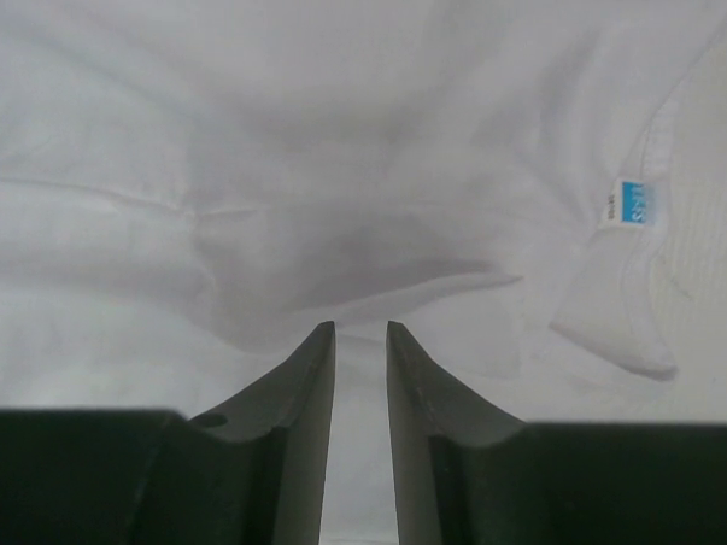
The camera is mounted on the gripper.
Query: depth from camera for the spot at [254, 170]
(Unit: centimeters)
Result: approximately 22.3 centimeters
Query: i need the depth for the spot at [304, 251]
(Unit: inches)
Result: approximately 9.0 inches
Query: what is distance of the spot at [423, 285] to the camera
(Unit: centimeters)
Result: approximately 23.0 centimeters
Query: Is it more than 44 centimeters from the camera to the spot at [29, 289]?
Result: no
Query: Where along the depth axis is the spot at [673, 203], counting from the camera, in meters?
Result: approximately 0.224 meters
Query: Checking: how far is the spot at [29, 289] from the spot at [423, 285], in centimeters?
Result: approximately 19.8 centimeters
